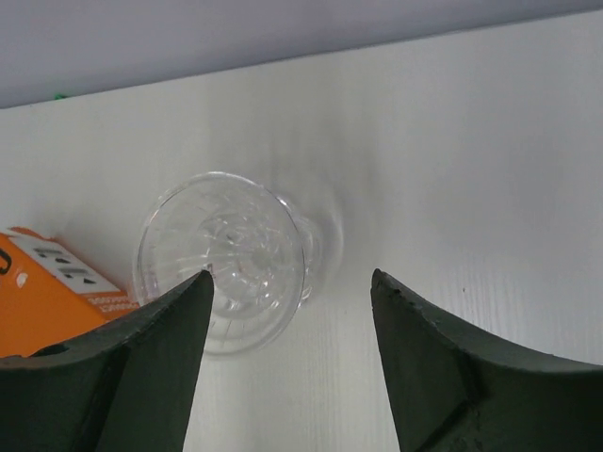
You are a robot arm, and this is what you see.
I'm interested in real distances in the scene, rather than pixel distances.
How far is the spot at (385, 436) to the spot at (551, 316)? Tell me briefly. It's about 0.139m.
Is the spot at (385, 436) out past 0.4m from the camera? Return a boolean. false
What is the depth value of the spot at (317, 214)? Tell me briefly. About 0.277m.
distance from camera to the spot at (515, 88)? Tell me briefly. That's 0.247m.
What distance separates the spot at (264, 288) from the camera? Tell me briefly. 0.282m.
Give me the depth of the spot at (298, 52). Tell me briefly. It's roughly 0.286m from the lens.
Depth of the spot at (385, 90) from the viewer? Tell me briefly. About 0.268m from the camera.
